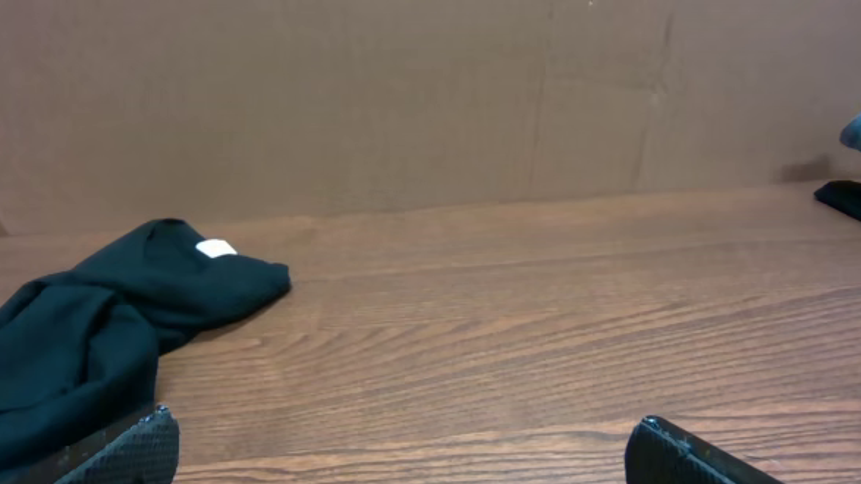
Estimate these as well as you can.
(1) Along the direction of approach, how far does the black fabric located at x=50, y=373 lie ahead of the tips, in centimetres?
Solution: 19
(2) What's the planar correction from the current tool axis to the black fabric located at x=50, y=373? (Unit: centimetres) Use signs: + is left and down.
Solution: (+25, +14)
